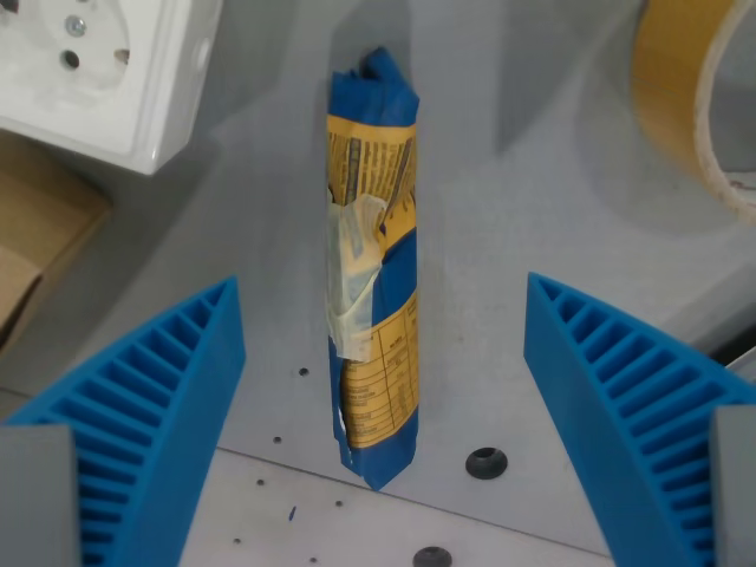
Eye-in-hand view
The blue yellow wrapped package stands 3.7 cm high.
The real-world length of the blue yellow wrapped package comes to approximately 15.4 cm.
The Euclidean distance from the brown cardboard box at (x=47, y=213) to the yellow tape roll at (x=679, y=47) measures 18.8 cm.
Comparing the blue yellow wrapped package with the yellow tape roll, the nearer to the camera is the yellow tape roll.
